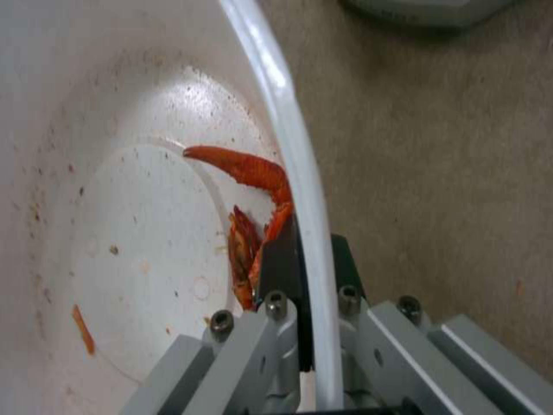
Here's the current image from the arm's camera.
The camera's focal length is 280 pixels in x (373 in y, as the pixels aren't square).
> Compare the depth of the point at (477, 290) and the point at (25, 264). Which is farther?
The point at (477, 290)
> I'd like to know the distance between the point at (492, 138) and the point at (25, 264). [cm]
68.6 centimetres
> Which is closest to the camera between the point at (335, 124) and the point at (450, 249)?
The point at (450, 249)
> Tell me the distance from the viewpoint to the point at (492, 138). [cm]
52.9 centimetres
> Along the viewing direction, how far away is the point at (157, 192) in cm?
18.1 centimetres
